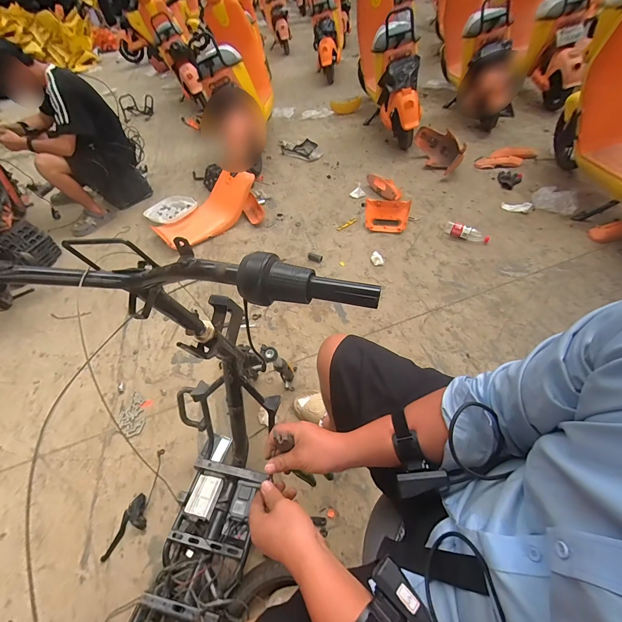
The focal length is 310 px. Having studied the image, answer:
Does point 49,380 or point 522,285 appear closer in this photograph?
point 49,380

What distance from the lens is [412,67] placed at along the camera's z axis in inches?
82.53

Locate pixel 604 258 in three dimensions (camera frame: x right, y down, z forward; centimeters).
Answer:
(139.9, -24.9, 147.5)

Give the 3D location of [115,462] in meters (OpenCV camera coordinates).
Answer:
(-0.644, 0.499, 1.021)

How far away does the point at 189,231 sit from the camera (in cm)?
176.2

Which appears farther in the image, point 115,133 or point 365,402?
point 115,133

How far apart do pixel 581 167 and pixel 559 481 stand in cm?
228.2

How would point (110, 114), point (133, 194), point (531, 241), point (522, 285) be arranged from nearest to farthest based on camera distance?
1. point (522, 285)
2. point (531, 241)
3. point (110, 114)
4. point (133, 194)

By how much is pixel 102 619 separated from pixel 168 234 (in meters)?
1.529

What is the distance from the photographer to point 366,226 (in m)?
1.766

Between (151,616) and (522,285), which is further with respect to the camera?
(522,285)

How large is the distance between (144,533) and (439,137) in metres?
2.714

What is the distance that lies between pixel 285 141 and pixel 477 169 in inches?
57.65

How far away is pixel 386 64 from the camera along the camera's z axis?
2203 millimetres

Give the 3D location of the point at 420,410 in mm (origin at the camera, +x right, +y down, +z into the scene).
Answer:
(165, 150, 466)

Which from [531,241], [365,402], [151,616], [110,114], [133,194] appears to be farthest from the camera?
[133,194]

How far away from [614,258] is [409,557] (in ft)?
5.833

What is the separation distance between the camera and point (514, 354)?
1169 mm

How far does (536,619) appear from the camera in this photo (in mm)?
252

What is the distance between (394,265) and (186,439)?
1177 mm

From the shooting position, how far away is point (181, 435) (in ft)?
3.466

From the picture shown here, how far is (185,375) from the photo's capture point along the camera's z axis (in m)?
1.225

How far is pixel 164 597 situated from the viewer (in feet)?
2.308
